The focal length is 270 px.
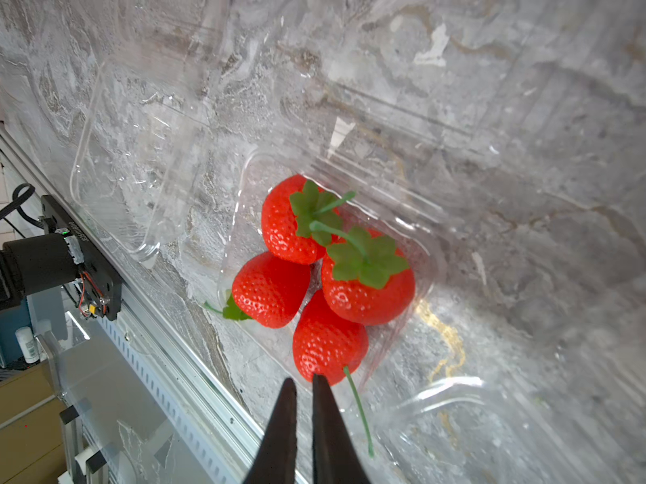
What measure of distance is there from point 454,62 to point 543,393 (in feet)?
0.427

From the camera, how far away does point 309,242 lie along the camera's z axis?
11.8cm

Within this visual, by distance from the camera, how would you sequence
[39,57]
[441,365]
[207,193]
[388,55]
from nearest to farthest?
[388,55], [441,365], [207,193], [39,57]

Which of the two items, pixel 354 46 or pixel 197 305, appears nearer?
pixel 354 46

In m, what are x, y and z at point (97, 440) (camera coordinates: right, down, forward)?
(-0.452, 0.372, 0.521)

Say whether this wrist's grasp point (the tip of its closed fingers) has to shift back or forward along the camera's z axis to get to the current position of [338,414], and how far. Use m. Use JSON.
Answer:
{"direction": "back", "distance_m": 0.020}

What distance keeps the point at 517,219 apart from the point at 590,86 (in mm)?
43

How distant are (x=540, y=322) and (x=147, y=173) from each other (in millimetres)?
277

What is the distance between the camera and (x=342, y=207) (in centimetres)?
14.3

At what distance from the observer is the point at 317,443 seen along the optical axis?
6.7 centimetres

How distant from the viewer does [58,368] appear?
1.815 feet

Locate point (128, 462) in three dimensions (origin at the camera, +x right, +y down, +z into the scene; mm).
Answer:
(-331, 350, 446)

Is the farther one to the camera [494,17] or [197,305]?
[197,305]

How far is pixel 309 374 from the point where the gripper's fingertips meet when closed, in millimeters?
46

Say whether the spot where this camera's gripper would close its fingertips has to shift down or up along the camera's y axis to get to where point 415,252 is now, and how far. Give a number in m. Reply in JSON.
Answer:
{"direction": "up", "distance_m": 0.045}

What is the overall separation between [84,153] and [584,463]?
43.1cm

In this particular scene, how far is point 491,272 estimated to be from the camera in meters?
0.117

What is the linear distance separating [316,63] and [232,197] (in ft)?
0.305

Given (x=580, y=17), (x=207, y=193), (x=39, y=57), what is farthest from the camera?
(x=39, y=57)

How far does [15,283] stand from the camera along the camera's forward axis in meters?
0.270

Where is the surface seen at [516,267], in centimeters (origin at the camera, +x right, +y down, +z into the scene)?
(7.7, 0.9, 11.3)

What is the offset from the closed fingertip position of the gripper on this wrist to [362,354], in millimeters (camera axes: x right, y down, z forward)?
(25, 4, 45)

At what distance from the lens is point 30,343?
596mm

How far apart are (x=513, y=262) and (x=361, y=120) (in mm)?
86

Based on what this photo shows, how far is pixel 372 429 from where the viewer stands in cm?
16.8

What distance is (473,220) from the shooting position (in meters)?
0.116

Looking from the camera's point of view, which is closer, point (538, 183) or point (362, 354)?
point (538, 183)
